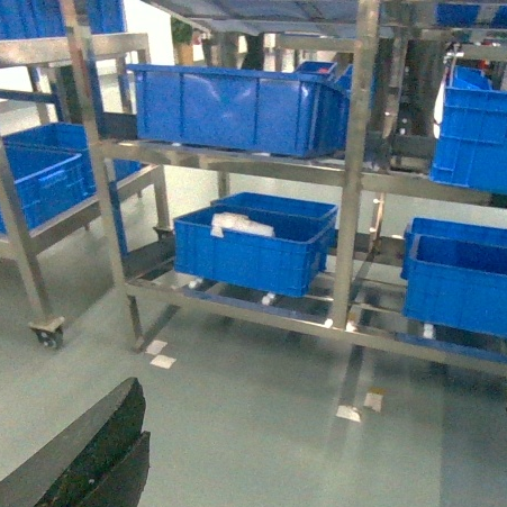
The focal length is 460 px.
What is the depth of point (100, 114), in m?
1.108
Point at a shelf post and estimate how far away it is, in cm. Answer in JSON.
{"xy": [362, 89], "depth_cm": 89.3}
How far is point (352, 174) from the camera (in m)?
0.972
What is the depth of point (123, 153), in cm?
111.5
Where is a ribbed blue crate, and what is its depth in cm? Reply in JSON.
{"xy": [279, 264], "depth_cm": 127.4}
